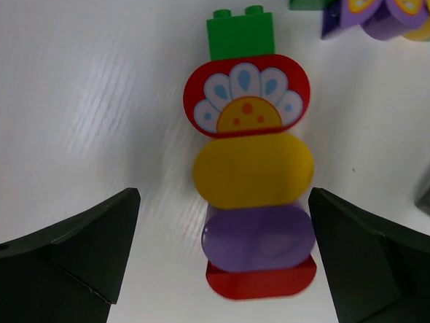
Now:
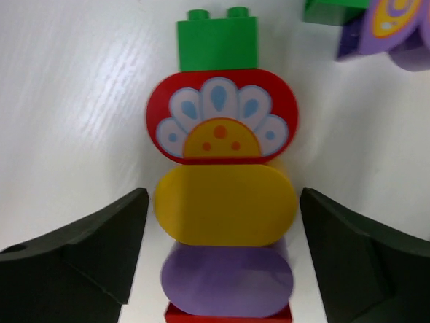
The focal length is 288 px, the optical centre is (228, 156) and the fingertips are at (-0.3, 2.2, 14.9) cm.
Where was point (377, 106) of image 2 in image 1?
[360, 73]
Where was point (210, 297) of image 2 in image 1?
[245, 257]
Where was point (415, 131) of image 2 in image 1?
[392, 90]
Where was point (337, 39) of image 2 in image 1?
[320, 21]
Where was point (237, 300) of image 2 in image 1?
[269, 256]
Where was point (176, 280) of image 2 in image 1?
[214, 242]
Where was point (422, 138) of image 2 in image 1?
[398, 96]
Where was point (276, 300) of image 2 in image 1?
[301, 251]
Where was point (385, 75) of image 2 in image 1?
[362, 46]
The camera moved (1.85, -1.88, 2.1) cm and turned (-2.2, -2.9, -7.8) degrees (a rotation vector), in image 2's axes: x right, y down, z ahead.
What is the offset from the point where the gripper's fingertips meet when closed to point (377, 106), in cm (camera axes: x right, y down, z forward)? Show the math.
Match in image 1: (360, 73)
Lens distortion: small
With the camera's turn undone = (360, 73) rotated by (2.2, 2.9, 7.8) degrees = (391, 79)
Disparity in y = 79 - 106 = -27 px
Pixels from centre = 79 - 156 = -77 px
Depth = (focal length * move down - pixels from centre * move ahead) / disparity = (288 * (-1.88) - (-77) * 2.1) / (-27) = (-541.44 - (-161.7)) / (-27) = -379.74 / (-27) = 14.1 cm
Right of the camera = (x - centre x) * depth / focal length = (377 - 228) * 14.1 / 288 = 7.3 cm
Down from the camera = (y - centre y) * depth / focal length = (106 - 156) * 14.1 / 288 = -2.4 cm
Offset = (right, down, depth) - fingertips = (7.3, -2.4, 14.1) - (-0.3, 2.2, 14.9) = (7.6, -4.6, -0.8) cm
Between the fingers? no
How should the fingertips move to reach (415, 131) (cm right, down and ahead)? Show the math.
Match in image 1: (392, 90)
Lens distortion: small
With the camera's turn undone = (392, 90) rotated by (2.2, 2.9, 7.8) degrees = (422, 101)
Disparity in y = 101 - 131 = -30 px
Pixels from centre = 101 - 156 = -55 px
Depth = (focal length * move down - pixels from centre * move ahead) / disparity = (288 * (-1.88) - (-55) * 2.1) / (-30) = (-541.44 - (-115.5)) / (-30) = -425.94 / (-30) = 14.2 cm
Right of the camera: about 9.4 cm
Down from the camera: about -1.3 cm
Offset = (right, down, depth) - fingertips = (9.4, -1.3, 14.2) - (-0.3, 2.2, 14.9) = (9.7, -3.5, -0.7) cm
Between the fingers? no
